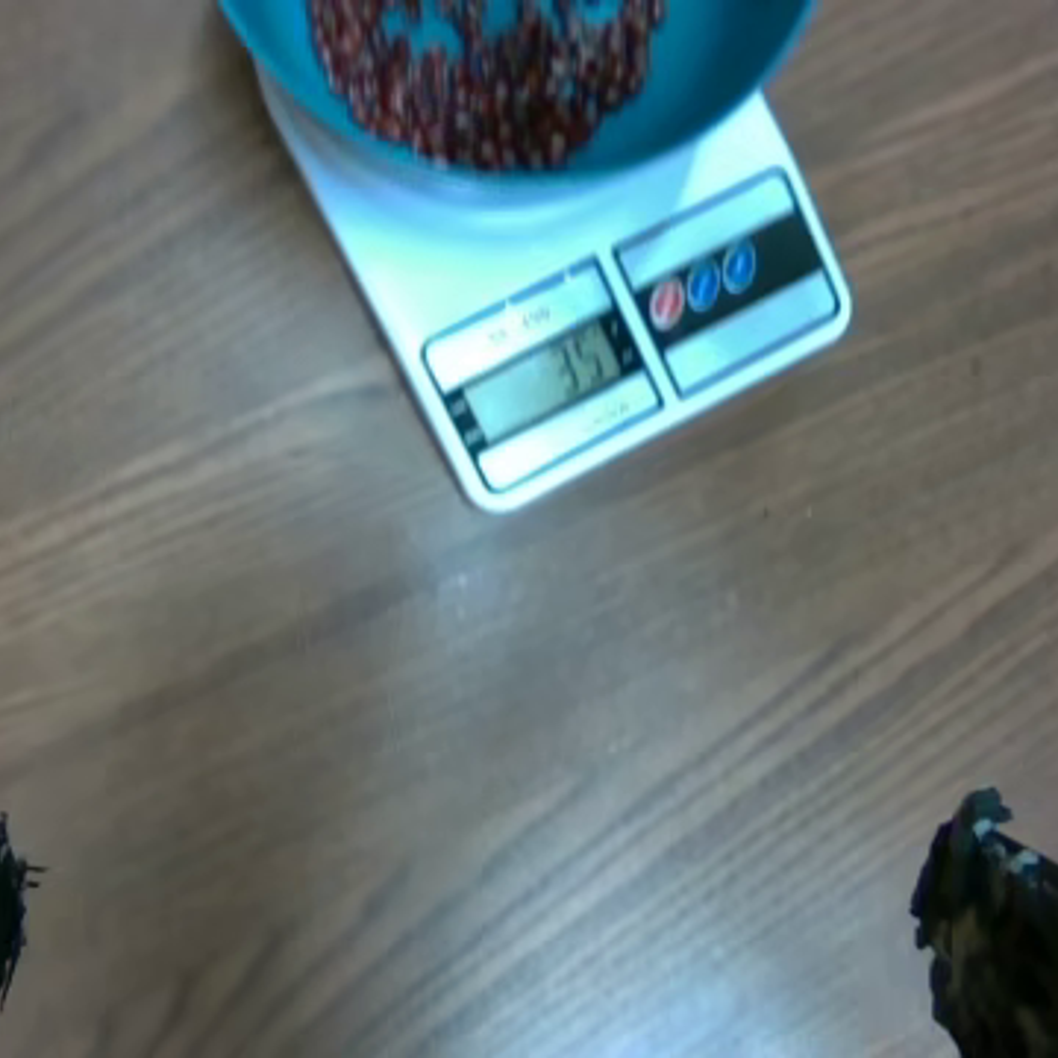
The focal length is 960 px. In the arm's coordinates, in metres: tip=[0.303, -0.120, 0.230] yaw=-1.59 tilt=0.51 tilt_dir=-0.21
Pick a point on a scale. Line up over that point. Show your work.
Scale: pixel (589, 307)
Going straight down, the gripper lands at: (408, 655)
Error right in the image ≈ 0.058 m
Error up in the image ≈ 0.118 m
Image right, in the arm's axes = (cos(yaw), sin(yaw)) = (cos(-1.59), sin(-1.59)) = (-0.019, -1.000)
Image up, in the arm's axes = (-sin(yaw), cos(yaw)) = (1.000, -0.019)
Move = error right × image right + error up × image up = 0.058 × (-0.019, -1.000) + 0.118 × (1.000, -0.019) = (0.117, -0.060) m
Target = tip + move = (0.303, -0.120) + (0.117, -0.060) = (0.420, -0.180) m
Distance to move = √(0.117² + (-0.060)²) = 0.131 m
Lined up already (within 0.02 m)? 0.131 ≥ 0.02, so no
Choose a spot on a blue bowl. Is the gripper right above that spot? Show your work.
Blue bowl: pixel (712, 54)
Going straight down, the gripper lands at: (408, 655)
Error right in the image ≈ 0.086 m
Error up in the image ≈ 0.186 m
Image right, in the arm's axes = (cos(yaw), sin(yaw)) = (cos(-1.59), sin(-1.59)) = (-0.019, -1.000)
Image up, in the arm's axes = (-sin(yaw), cos(yaw)) = (1.000, -0.019)
Move = error right × image right + error up × image up = 0.086 × (-0.019, -1.000) + 0.186 × (1.000, -0.019) = (0.184, -0.090) m
Target = tip + move = (0.303, -0.120) + (0.184, -0.090) = (0.487, -0.210) m
Distance to move = √(0.184² + (-0.090)²) = 0.205 m
Lined up (within 0.02 m)? 0.205 ≥ 0.02, so no
